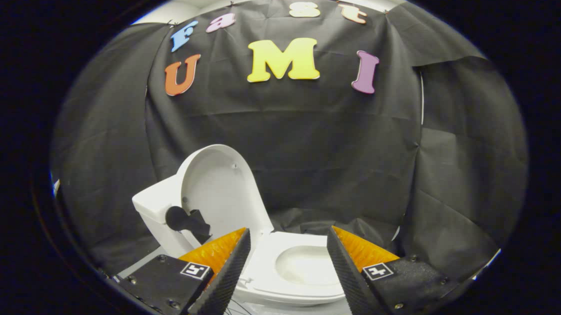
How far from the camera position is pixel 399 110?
0.72 metres

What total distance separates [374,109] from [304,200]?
0.85m

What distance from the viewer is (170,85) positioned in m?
0.86

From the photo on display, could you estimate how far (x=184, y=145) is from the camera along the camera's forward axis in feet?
3.41

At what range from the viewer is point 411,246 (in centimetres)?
57.8

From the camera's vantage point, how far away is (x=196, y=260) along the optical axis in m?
0.08

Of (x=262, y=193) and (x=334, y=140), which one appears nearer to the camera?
(x=334, y=140)

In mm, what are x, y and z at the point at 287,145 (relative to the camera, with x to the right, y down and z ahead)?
(39, -83, 987)

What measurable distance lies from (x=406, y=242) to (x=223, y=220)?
110.4cm

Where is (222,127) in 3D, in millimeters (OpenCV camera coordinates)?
(-376, -227, 981)

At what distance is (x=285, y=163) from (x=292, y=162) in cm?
4.6

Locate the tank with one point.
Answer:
(155, 205)

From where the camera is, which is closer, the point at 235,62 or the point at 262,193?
the point at 235,62

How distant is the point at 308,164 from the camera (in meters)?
1.02

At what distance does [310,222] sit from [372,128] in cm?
93.7

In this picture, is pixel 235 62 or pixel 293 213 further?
pixel 293 213

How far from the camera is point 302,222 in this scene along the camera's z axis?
47.01 inches

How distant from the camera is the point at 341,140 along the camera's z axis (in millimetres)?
936
